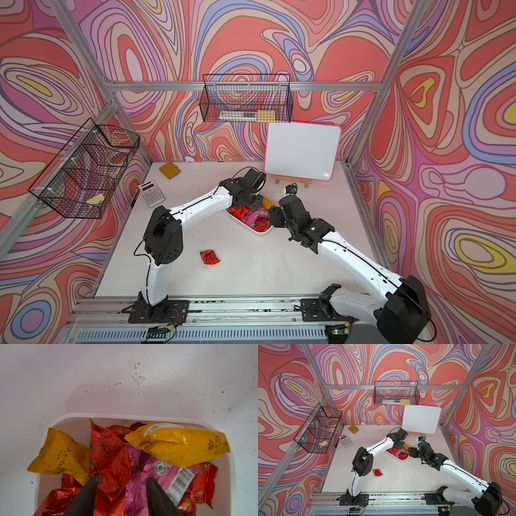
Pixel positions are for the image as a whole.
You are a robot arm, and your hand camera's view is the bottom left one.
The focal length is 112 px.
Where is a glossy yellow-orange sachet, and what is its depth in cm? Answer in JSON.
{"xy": [177, 446], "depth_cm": 9.9}
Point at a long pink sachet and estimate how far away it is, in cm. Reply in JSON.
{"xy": [161, 472], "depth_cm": 12.8}
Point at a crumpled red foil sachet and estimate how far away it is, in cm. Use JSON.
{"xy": [109, 457], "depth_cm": 12.4}
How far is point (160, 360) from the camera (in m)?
0.211
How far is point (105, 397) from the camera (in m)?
0.218
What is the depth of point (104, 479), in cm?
11.9
